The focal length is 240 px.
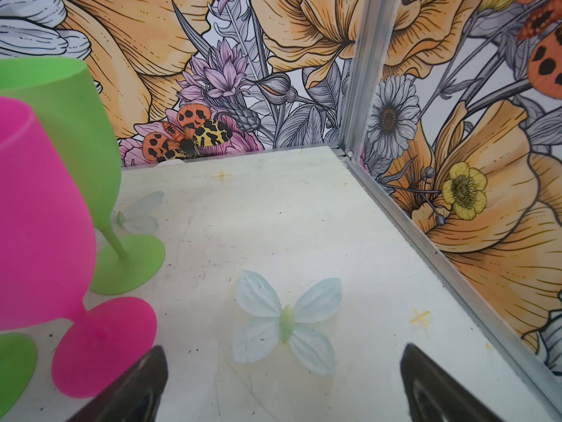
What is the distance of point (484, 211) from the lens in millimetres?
269

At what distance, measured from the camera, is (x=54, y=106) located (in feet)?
0.448

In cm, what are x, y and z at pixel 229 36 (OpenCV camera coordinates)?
(-7.5, -23.3, 35.2)

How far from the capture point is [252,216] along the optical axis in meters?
0.307

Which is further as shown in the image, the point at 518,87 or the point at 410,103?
the point at 410,103

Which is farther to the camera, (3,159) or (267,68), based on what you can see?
(267,68)

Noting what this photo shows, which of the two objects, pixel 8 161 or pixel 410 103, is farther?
pixel 410 103

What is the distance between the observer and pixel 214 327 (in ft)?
0.666

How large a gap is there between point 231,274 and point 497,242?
295 mm

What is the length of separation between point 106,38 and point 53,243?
331mm

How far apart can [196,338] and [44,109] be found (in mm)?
175

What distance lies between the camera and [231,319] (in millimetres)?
208

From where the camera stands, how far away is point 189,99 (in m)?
0.386

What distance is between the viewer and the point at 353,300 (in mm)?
223

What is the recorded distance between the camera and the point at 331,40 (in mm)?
392

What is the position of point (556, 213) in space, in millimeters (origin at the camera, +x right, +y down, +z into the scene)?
(248, 2, 210)

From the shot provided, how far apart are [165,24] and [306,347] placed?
0.402m

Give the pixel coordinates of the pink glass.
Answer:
[14, 218]
